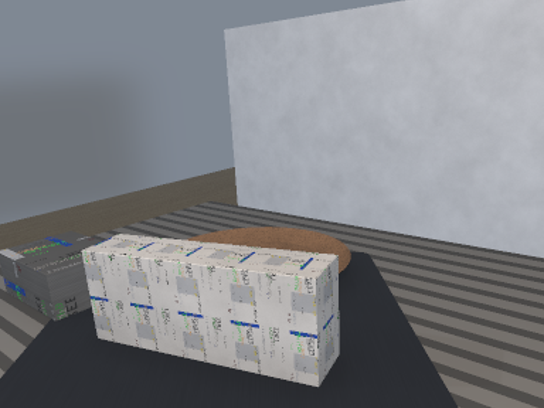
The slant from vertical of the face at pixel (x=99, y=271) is 0°.
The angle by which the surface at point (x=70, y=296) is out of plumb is 0°.
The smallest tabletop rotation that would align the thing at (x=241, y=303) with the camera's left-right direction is 24°.
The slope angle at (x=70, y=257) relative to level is 0°.
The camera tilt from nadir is 76°.
